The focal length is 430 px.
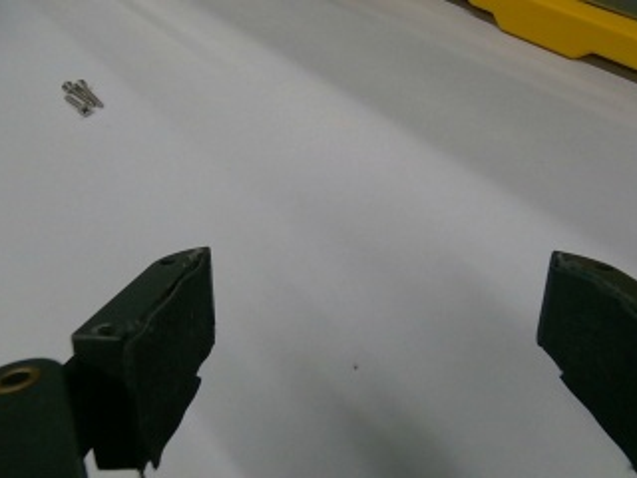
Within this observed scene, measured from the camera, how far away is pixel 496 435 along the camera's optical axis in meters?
0.139

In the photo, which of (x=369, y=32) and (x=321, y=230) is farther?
(x=369, y=32)

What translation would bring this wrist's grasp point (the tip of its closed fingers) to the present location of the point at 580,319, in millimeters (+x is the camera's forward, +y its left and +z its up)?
(-29, -38, -9)

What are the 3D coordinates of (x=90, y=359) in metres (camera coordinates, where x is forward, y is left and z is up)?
(0.063, 0.033, -0.017)

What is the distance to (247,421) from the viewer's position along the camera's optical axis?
15.0 cm

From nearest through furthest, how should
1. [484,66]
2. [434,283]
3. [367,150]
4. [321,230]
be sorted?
[434,283] < [321,230] < [367,150] < [484,66]

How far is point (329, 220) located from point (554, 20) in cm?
18.1

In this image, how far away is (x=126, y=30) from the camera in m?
0.307

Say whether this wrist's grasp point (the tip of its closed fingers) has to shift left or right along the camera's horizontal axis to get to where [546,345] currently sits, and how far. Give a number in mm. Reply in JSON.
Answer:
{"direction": "right", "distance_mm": 37}

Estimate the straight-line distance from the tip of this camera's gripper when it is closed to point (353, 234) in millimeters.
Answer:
79

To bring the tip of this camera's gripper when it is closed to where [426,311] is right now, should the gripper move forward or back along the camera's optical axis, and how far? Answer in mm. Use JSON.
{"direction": "forward", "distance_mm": 54}

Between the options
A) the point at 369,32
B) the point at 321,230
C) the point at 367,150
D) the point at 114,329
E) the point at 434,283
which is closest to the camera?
the point at 114,329

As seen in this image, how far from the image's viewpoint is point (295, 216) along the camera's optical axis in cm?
19.9

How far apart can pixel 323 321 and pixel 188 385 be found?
9.1cm

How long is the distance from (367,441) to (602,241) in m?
0.125

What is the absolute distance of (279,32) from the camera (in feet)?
0.941

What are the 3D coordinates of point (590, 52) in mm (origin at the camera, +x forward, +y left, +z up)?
(236, -153, 105)

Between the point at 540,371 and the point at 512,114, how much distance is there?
0.446 ft

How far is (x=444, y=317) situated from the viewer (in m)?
0.164

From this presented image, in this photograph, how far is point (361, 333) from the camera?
164mm

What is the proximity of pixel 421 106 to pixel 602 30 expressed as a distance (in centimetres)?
10.6

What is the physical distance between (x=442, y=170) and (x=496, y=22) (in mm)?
135

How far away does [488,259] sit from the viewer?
0.576 ft

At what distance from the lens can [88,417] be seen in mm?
66

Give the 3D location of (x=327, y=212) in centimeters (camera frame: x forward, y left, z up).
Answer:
(19.8, -0.4, 1.2)

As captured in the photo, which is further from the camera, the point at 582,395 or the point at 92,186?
the point at 92,186

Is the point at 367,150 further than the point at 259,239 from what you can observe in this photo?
Yes
